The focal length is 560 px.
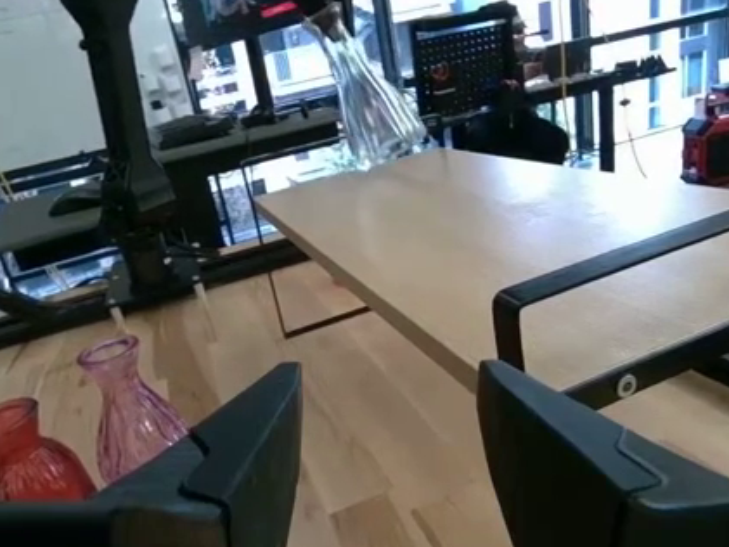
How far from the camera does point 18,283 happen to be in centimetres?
101.4

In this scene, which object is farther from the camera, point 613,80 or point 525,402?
point 613,80

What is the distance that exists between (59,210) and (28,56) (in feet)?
7.628

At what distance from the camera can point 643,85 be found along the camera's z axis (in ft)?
11.791

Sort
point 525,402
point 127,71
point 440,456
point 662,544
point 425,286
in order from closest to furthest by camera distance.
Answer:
point 662,544 < point 525,402 < point 425,286 < point 440,456 < point 127,71

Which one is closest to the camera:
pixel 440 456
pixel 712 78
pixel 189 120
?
pixel 440 456

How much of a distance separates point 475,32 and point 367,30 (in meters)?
1.276

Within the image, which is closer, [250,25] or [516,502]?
[516,502]

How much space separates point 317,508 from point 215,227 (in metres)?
0.880

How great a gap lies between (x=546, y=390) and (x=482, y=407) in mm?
16

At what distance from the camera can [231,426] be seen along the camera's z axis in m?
0.074

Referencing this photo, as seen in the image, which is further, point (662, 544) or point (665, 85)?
point (665, 85)

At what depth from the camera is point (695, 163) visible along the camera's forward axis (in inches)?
139.31

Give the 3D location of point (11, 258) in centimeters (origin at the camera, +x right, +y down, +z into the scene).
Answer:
(-65.6, -2.7, 100.5)

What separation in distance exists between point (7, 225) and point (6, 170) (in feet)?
7.642

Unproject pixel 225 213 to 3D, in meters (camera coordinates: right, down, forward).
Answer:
(-0.286, -0.122, 1.146)

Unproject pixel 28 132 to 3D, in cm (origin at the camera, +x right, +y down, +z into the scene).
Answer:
(-182.8, -76.6, 296.8)

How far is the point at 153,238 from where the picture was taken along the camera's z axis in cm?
70.7

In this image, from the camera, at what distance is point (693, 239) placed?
16.6 centimetres

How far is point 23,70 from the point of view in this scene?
2879 millimetres

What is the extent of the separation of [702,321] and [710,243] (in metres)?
0.071

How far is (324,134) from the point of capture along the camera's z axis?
1.185 meters

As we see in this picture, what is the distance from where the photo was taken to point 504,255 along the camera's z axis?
27.0 cm
